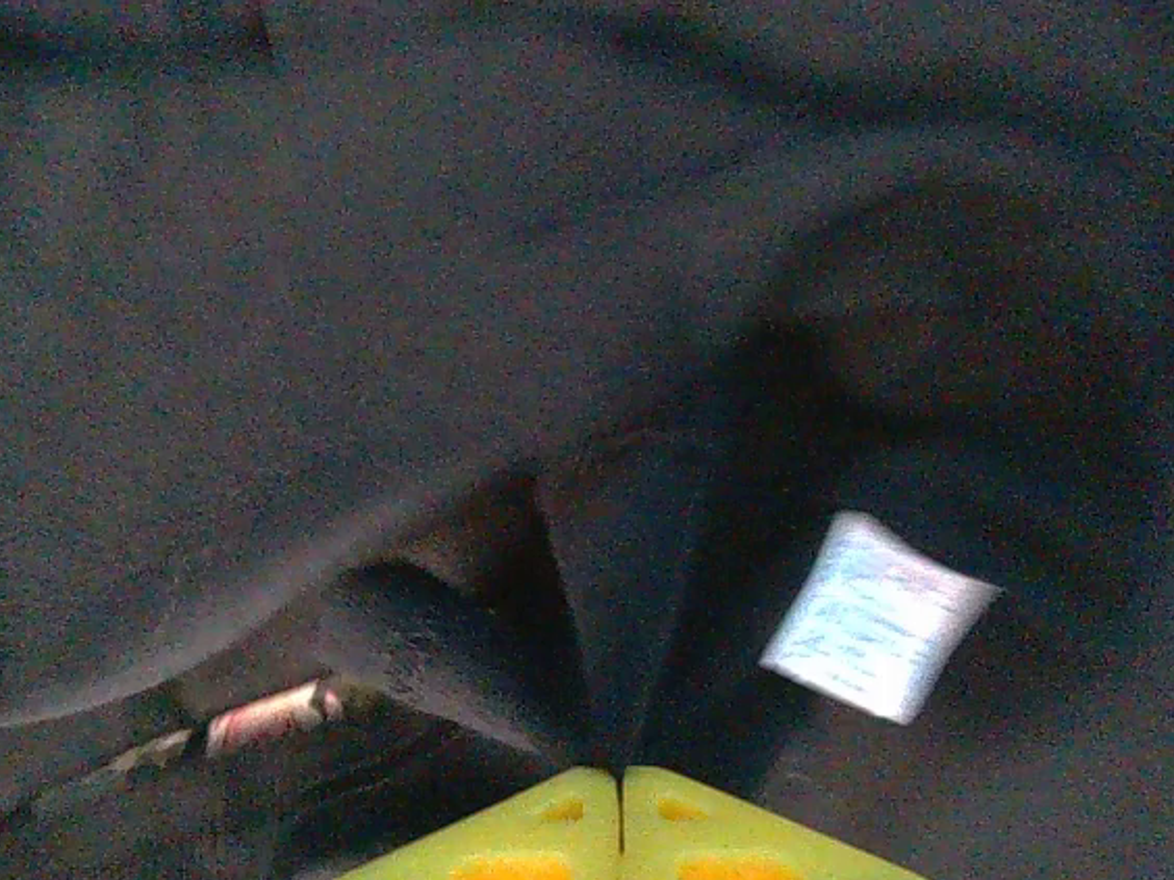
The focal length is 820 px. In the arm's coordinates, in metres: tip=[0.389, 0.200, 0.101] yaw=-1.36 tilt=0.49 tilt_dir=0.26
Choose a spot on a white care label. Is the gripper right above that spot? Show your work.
White care label: at (887, 587)
Spot straight below the gripper: (631, 700)
Gap right in the image ≈ 0.045 m
Gap up in the image ≈ 0.021 m
Image right, in the arm's axes = (cos(yaw), sin(yaw)) = (cos(-1.36), sin(-1.36)) = (0.209, -0.978)
Image up, in the arm's axes = (-sin(yaw), cos(yaw)) = (0.978, 0.209)
Move = gap right · image right + gap up · image up = 0.045 · (0.209, -0.978) + 0.021 · (0.978, 0.209) = (0.030, -0.040) m
New position = tip + move = (0.389, 0.200) + (0.030, -0.040) = (0.419, 0.160) m
Length of the move = √(0.030² + (-0.040)²) = 0.050 m
Lined up (within 0.02 m)? 0.050 ≥ 0.02, so no
